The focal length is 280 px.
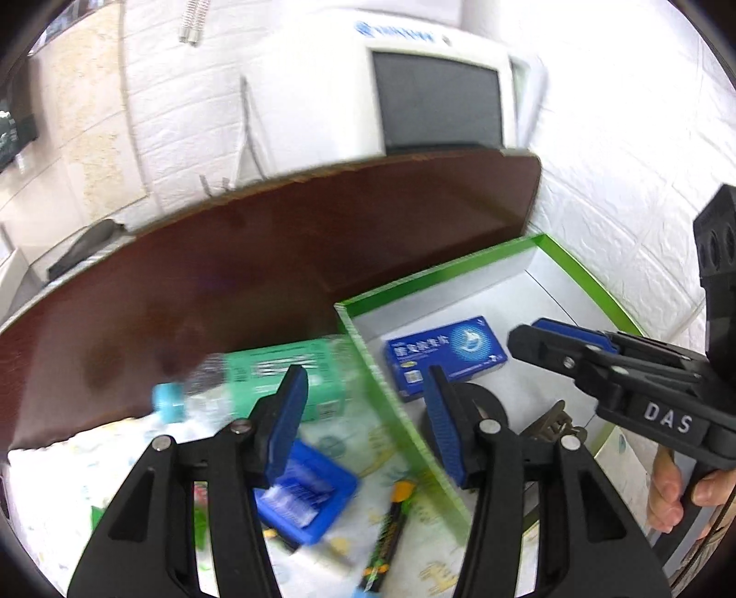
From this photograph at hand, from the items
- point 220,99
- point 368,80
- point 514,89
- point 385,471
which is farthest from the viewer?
point 220,99

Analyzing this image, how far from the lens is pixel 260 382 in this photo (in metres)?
0.162

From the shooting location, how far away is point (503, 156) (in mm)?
195

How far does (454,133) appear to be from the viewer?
8.30 inches

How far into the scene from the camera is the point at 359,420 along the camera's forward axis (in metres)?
0.214

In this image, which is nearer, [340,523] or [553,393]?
[340,523]

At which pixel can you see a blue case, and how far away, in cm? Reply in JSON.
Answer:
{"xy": [308, 497], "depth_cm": 13.0}

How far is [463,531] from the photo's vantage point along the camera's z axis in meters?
0.132

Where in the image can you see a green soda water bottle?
[276, 373]

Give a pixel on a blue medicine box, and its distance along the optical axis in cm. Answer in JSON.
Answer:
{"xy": [445, 357], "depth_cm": 23.4}

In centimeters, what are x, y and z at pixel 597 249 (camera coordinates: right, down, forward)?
(25.5, -5.8, 23.6)

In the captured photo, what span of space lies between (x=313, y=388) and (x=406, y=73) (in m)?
0.236

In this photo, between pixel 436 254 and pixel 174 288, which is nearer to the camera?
pixel 174 288

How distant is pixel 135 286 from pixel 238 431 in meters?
0.111

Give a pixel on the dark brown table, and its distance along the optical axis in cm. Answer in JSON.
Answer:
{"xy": [230, 276], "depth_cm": 14.9}

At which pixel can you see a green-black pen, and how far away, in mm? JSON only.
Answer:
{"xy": [388, 534], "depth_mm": 144}

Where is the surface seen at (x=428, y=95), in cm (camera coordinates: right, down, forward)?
(4.7, -16.5, 18.0)

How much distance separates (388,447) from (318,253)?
154 millimetres

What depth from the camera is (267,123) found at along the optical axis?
0.332 meters

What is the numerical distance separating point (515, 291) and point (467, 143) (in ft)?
0.607

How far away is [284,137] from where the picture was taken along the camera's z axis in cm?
28.5

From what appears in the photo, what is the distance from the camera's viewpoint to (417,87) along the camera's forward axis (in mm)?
172

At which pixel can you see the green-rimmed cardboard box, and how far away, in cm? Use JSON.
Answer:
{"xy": [441, 272], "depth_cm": 23.9}
